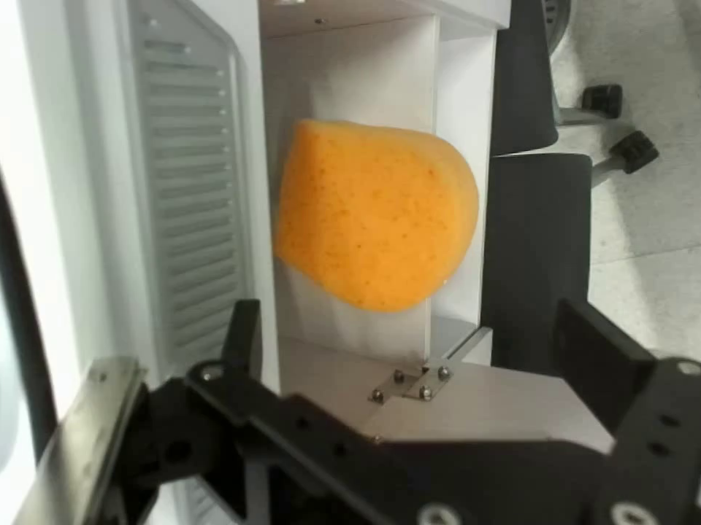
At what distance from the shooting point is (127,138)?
5.15 inches

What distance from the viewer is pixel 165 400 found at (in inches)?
4.56

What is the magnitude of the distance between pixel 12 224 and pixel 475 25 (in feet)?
1.090

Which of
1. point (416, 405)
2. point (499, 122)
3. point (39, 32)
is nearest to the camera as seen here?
point (39, 32)

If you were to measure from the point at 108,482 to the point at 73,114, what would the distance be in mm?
83

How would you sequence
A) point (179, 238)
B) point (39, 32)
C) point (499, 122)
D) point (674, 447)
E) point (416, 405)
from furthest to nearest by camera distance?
point (499, 122) → point (416, 405) → point (179, 238) → point (39, 32) → point (674, 447)

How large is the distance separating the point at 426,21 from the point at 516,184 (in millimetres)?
189

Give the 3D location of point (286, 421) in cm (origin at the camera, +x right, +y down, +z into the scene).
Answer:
(-1.1, 2.7, 9.2)

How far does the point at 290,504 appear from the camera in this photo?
0.092m

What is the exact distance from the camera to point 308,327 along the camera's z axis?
41.8 cm

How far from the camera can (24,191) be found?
5.09 inches

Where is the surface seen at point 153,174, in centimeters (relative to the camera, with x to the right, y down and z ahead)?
(-5.2, -2.3, 13.9)

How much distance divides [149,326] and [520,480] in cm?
10.1

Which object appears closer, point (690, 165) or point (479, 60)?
point (479, 60)

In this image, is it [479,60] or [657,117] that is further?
[657,117]

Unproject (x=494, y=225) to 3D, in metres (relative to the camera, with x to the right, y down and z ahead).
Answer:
(0.127, -0.033, 0.484)

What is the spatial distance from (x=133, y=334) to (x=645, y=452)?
4.64 inches

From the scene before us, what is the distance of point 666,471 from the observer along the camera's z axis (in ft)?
0.263

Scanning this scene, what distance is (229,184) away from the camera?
168 millimetres

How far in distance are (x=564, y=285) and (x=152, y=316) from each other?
0.410 meters

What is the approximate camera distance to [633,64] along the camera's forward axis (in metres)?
0.836

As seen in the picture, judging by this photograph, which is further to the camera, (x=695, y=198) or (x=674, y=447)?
(x=695, y=198)

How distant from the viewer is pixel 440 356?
39.2 centimetres
